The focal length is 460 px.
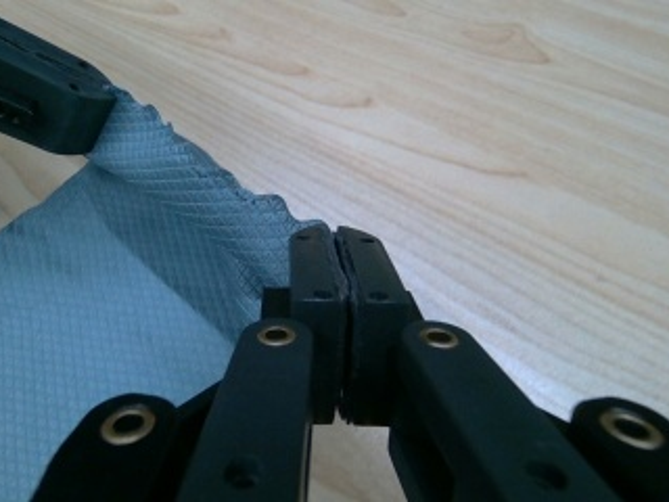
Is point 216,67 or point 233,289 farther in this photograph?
point 216,67

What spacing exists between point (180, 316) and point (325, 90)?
11.4 cm

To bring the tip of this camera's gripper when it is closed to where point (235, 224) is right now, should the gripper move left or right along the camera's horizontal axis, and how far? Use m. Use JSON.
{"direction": "left", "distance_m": 0.024}

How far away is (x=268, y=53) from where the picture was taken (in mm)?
204

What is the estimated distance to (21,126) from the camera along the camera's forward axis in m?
0.120

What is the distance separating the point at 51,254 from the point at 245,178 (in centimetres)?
7.1

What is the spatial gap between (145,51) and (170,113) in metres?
0.047

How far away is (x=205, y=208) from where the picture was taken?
0.118m

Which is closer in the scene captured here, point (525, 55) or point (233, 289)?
point (233, 289)

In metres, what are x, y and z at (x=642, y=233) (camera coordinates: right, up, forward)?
(0.098, 0.006, 0.154)

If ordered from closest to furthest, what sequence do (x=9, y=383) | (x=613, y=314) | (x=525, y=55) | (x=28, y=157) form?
1. (x=9, y=383)
2. (x=613, y=314)
3. (x=28, y=157)
4. (x=525, y=55)

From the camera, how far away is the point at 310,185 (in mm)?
165

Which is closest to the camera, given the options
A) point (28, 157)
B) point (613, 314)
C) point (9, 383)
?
point (9, 383)

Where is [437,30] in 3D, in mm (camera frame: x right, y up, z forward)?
(46, 100, 209)

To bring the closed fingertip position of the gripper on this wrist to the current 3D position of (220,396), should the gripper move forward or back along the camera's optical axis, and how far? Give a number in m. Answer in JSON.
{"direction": "back", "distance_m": 0.057}

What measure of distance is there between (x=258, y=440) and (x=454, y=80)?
0.585 ft

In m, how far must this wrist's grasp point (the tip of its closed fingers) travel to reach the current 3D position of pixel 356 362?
0.039

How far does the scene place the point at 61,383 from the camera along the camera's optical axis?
11.3 cm

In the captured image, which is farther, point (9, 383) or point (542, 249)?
point (542, 249)

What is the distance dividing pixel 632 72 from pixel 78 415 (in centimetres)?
23.1

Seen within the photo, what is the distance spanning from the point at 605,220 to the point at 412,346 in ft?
0.389

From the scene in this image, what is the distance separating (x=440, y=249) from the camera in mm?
151

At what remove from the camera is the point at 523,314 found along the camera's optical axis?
14.0 centimetres

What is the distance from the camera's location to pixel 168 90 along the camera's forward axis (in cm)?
19.3

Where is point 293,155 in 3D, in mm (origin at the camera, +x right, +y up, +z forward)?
(-16, 36, 172)

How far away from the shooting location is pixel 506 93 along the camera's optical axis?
0.187 metres

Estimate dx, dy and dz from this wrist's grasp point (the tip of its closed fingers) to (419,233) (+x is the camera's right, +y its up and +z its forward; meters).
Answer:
(0.029, 0.012, 0.042)
